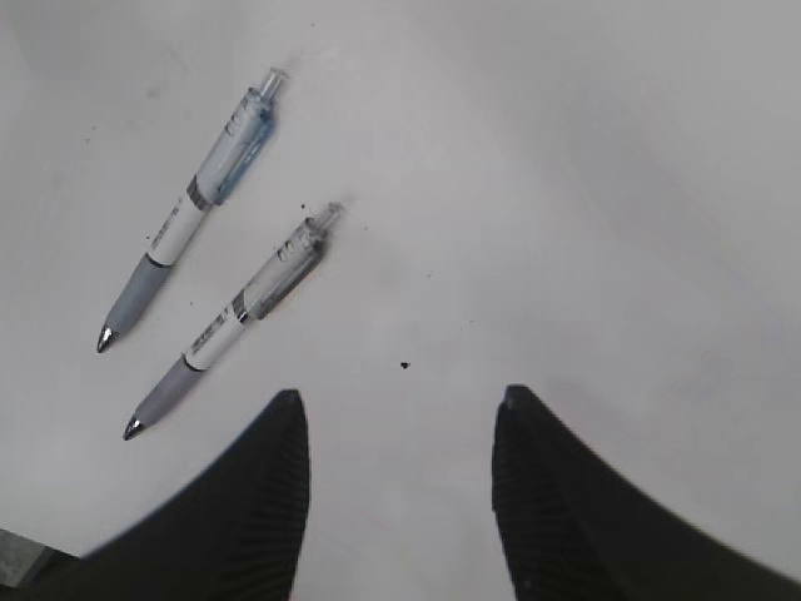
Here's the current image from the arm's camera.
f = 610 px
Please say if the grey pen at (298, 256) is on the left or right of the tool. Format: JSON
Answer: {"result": "left"}
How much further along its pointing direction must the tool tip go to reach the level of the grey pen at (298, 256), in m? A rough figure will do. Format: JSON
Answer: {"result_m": 0.13}
